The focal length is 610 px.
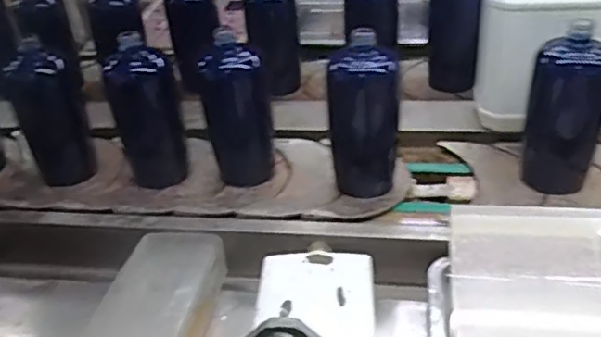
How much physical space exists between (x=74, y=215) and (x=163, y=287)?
19.8 centimetres

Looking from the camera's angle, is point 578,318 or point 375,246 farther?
point 375,246

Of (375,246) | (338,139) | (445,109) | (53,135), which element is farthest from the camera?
(445,109)

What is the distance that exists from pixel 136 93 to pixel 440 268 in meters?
0.40

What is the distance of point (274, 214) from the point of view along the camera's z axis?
0.72 m

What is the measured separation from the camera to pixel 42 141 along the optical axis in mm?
793

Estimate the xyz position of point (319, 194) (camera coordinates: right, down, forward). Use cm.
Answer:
(2.4, 3.3, 76.1)

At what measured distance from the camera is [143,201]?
0.75 m

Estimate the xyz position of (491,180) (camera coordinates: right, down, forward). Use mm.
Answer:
(232, 15, 745)

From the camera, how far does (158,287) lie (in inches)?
22.61

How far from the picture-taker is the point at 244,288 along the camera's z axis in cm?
66.2

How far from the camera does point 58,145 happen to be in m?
0.81

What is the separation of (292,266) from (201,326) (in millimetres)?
103

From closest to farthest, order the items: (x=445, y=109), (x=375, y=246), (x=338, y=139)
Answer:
(x=375, y=246)
(x=338, y=139)
(x=445, y=109)

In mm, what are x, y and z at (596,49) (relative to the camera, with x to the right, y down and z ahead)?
(312, -126, 645)

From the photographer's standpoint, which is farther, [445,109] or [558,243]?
[445,109]

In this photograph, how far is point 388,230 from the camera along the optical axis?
0.67 meters

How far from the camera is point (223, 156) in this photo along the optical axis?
2.537 ft

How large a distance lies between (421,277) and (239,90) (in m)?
0.32

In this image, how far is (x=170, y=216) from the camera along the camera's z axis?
2.346ft

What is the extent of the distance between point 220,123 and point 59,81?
8.00 inches

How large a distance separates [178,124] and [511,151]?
42.7 centimetres

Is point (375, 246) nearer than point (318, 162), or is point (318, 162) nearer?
point (375, 246)
